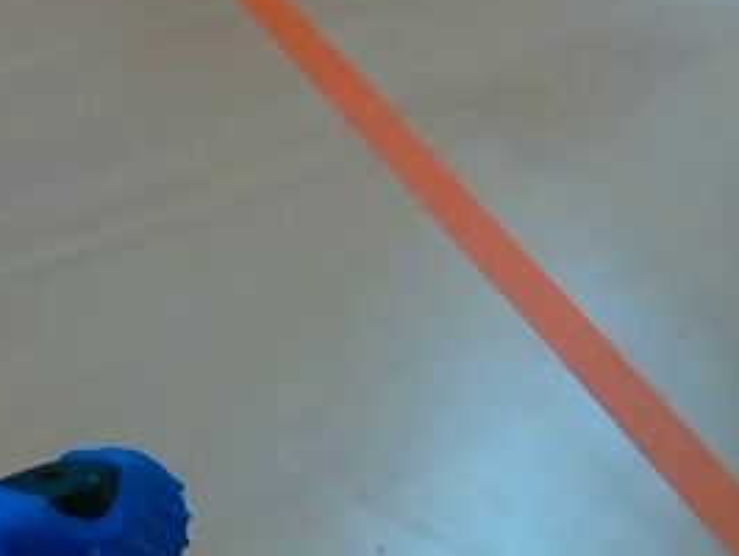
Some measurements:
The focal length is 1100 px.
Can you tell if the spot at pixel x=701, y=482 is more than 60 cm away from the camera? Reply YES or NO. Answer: NO.
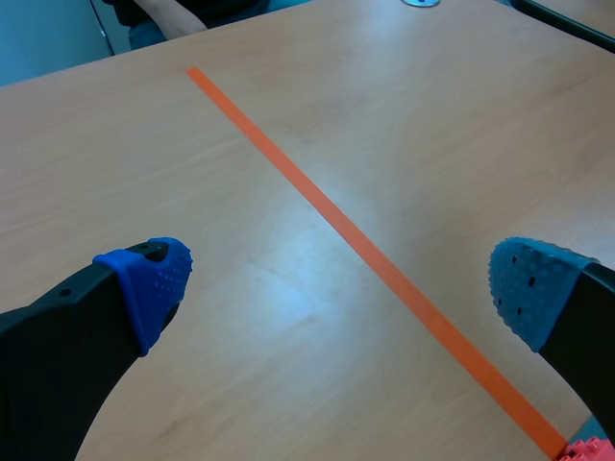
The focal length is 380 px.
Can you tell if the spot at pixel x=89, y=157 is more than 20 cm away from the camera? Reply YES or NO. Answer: YES.
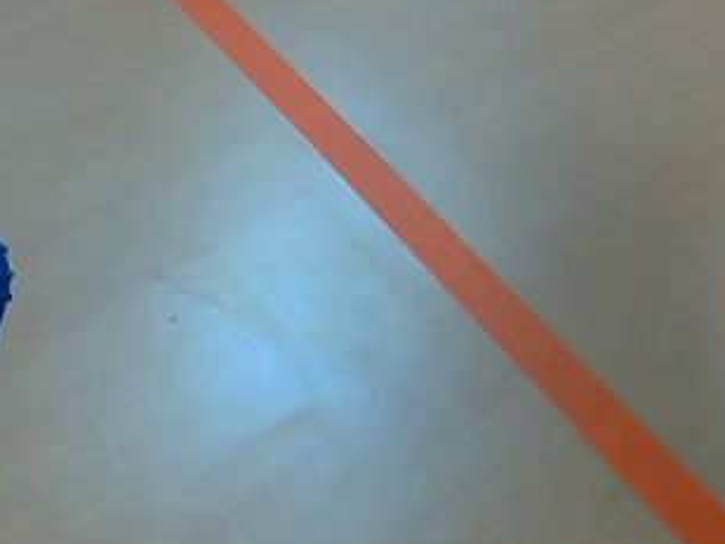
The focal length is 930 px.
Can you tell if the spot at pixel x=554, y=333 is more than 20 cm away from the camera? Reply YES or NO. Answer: YES.
